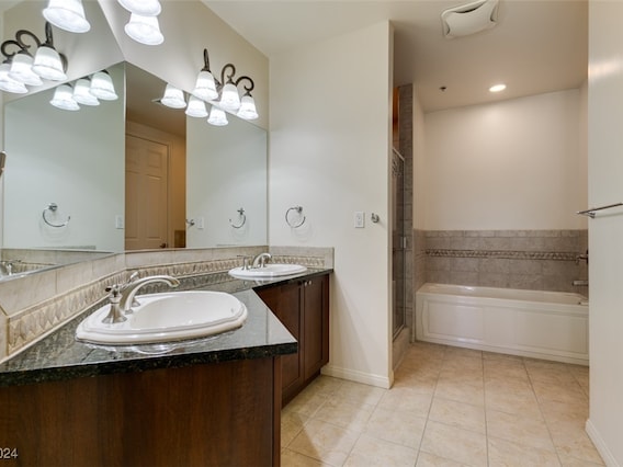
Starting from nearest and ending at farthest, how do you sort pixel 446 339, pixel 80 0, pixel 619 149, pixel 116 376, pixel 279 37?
pixel 116 376 → pixel 80 0 → pixel 619 149 → pixel 279 37 → pixel 446 339

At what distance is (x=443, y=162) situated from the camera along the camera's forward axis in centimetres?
380

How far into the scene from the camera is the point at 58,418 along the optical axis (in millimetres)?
702

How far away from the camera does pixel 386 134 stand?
7.19ft

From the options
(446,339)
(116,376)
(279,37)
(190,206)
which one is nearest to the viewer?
(116,376)

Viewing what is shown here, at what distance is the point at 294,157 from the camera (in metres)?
2.53

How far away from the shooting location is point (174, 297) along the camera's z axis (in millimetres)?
1271

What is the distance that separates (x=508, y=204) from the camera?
11.5ft

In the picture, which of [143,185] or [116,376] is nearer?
[116,376]

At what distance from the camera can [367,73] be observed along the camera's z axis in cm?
225

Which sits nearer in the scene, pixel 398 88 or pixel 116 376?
pixel 116 376

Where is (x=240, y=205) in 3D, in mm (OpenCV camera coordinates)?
(-573, -226, 2431)

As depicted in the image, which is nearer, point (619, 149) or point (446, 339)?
point (619, 149)

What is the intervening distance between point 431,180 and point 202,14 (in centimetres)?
303

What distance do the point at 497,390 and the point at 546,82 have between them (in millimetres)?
2994

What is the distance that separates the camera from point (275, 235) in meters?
2.60

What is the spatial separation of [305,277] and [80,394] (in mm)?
1433

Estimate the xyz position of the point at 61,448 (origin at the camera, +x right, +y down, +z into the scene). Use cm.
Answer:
(-59, 51, 70)

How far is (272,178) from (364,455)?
2028mm

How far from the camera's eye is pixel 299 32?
7.62 ft

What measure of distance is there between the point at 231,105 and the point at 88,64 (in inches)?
40.9

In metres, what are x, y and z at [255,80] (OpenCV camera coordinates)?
(-0.47, -1.27, 2.50)

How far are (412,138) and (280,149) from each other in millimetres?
1481
